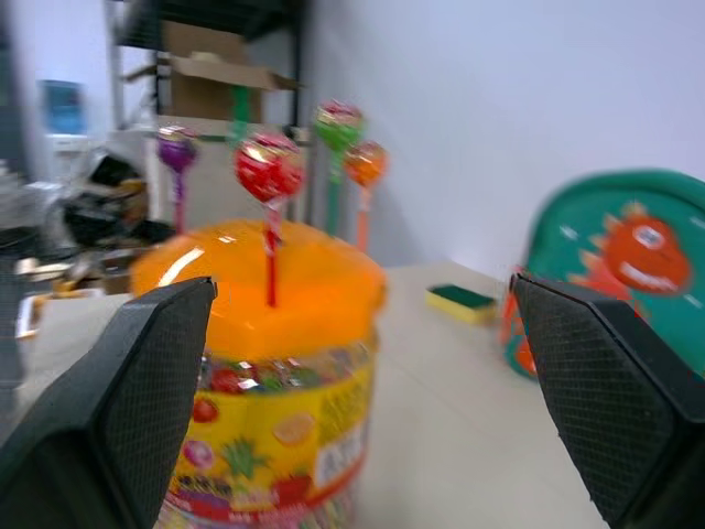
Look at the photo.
If I'm looking through this camera, how far away is the spot at <267, 355>? Answer: About 18.6 centimeters.
For the log: distance between the spot at <263, 408> and the spot at <267, 355>? Answer: About 2.6 centimeters.
depth of the spot at <608, 451> Answer: About 6.8 centimeters.
